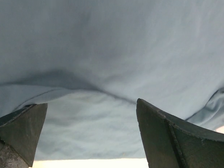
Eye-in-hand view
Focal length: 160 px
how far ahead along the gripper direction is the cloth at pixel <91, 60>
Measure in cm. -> Around 3.4 centimeters forward.
